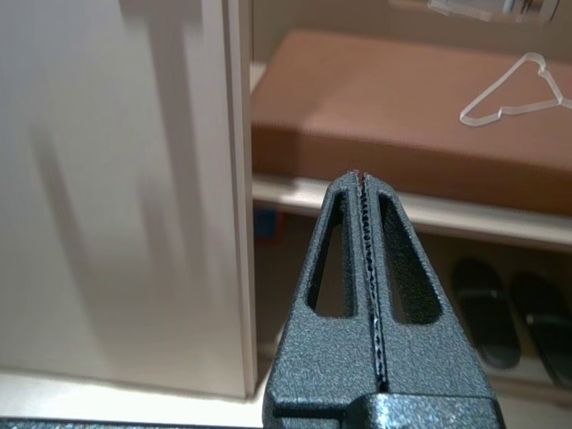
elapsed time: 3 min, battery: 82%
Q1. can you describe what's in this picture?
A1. a closed grey gripper points toward a low shelf area with a brown padded surface, a white hanger on top, dark slippers underneath and a pale panel on the left.

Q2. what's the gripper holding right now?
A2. nothing, it looks empty

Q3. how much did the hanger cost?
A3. can't tell from the photo

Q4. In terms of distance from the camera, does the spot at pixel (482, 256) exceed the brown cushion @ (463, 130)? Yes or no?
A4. yes

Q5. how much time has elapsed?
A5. 3 minutes have elapsed.

